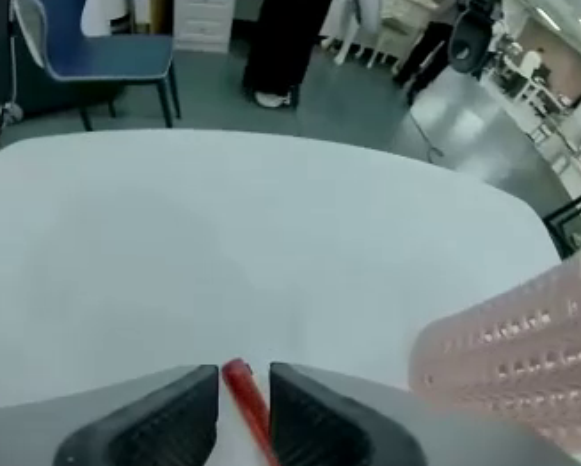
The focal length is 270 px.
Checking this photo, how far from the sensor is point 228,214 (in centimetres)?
16.8

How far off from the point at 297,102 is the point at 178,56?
0.934 metres

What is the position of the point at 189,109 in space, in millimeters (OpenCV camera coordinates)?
(-539, -684, 1329)

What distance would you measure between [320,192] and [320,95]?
187.6cm

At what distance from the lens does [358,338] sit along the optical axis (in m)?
0.154

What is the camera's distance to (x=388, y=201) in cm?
22.4

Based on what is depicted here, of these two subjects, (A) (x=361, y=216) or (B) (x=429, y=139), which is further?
(B) (x=429, y=139)

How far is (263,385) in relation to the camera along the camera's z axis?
4.90 inches

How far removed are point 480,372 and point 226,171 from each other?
0.189m

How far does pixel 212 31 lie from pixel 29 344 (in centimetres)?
212.3

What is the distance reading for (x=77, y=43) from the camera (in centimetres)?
69.3

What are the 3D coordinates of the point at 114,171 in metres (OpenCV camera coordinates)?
(-0.118, -0.042, 0.156)

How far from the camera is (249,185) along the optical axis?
0.186 m

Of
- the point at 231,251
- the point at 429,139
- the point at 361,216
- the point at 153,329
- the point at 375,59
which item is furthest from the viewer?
the point at 375,59

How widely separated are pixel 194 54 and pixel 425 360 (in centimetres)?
217.9

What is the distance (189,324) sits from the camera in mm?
127

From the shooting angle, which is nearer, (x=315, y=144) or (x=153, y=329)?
(x=153, y=329)

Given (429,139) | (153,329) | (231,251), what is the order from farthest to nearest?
(429,139) → (231,251) → (153,329)

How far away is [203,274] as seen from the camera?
14.3 cm

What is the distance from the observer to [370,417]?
65mm

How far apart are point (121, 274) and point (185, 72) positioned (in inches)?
72.44

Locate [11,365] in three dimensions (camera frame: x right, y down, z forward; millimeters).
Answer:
(-135, 68, 83)

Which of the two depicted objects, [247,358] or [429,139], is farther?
[429,139]
